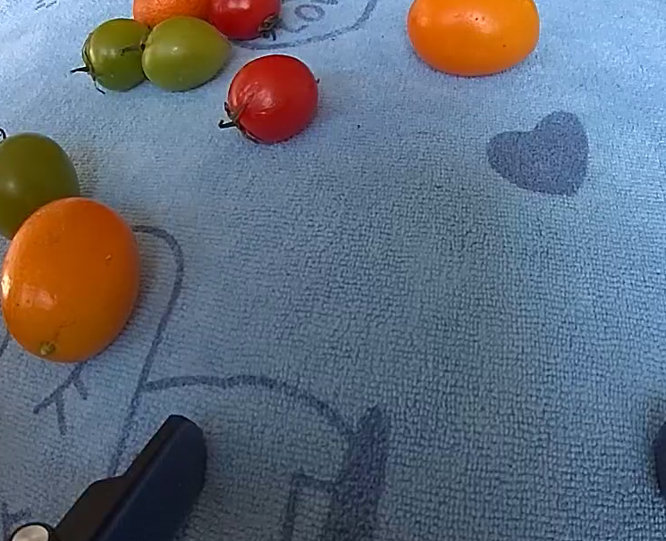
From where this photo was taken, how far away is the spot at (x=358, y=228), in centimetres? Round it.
Somewhere near 14 centimetres.
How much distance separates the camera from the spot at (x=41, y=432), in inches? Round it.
That's 5 inches.
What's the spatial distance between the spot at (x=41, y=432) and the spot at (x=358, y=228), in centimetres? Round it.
They're about 10 centimetres apart.
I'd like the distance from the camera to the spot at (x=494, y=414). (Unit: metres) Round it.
It's roughly 0.11 metres from the lens.
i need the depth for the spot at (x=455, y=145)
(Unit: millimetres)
Approximately 157 millimetres.
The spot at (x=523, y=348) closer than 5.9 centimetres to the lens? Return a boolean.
false
